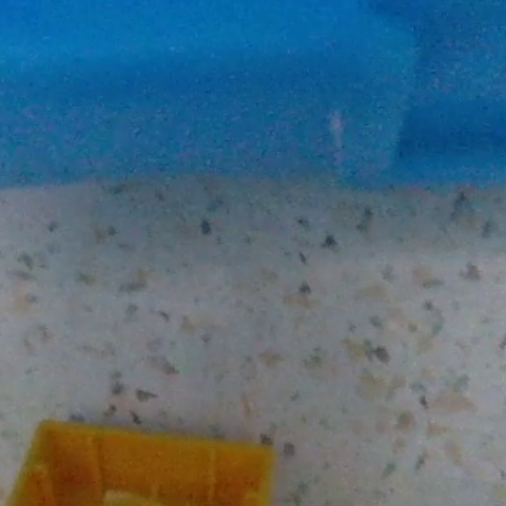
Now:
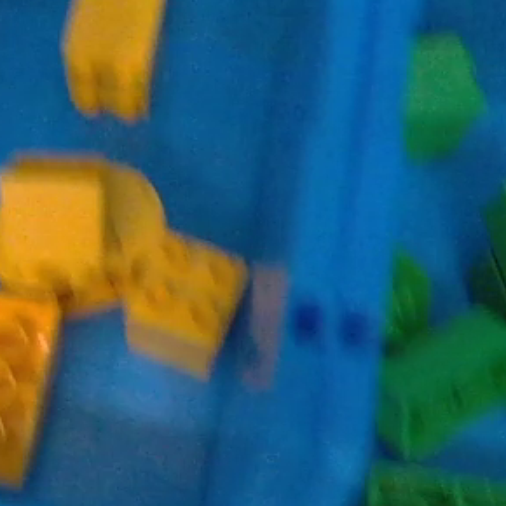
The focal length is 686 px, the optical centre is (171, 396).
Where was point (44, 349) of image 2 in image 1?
out of view
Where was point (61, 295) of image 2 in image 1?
out of view
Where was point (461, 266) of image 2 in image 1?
out of view
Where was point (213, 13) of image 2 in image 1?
out of view
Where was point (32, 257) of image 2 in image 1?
out of view
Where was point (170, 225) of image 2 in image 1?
out of view
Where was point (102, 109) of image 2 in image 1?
out of view
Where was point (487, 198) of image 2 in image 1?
out of view
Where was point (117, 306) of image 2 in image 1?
out of view
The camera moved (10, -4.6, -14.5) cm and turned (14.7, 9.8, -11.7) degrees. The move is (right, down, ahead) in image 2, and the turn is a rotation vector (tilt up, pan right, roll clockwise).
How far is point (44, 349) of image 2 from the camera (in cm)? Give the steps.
Match in image 1: out of view, so can't triangulate
Depth ≈ 23.4 cm
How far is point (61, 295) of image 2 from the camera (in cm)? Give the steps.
Match in image 1: out of view, so can't triangulate
Depth ≈ 24.1 cm
